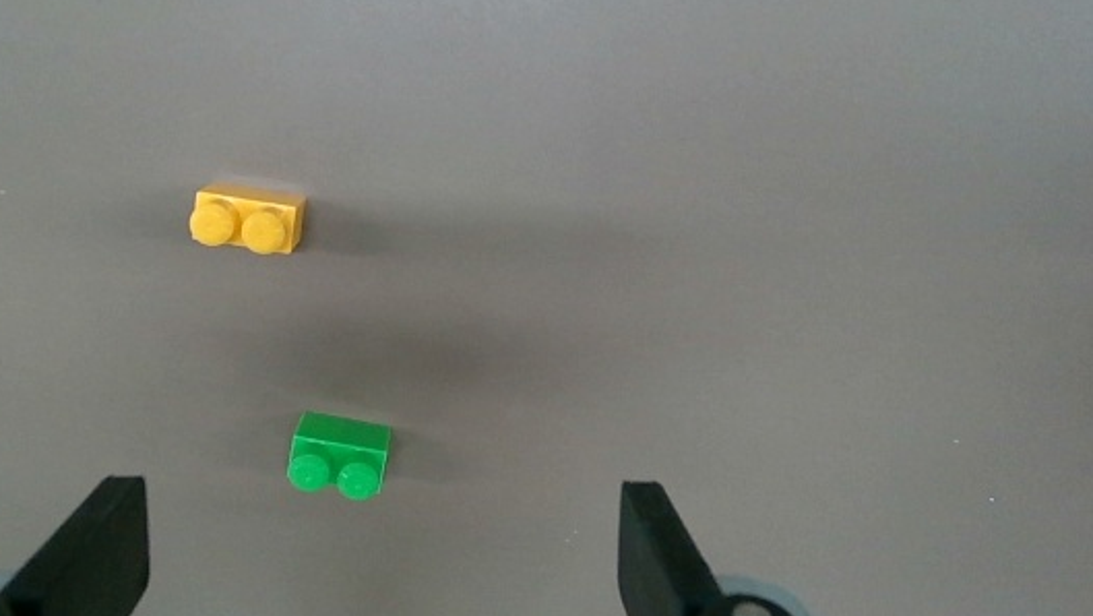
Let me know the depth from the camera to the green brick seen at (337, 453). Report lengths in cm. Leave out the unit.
52.5
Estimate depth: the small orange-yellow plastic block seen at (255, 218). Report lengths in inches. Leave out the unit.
19.1
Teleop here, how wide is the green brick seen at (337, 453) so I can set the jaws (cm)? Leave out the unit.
6.1
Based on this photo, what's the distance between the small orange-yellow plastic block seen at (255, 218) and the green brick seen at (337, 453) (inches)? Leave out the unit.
6.6
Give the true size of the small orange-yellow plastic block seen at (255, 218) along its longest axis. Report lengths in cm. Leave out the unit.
6.4
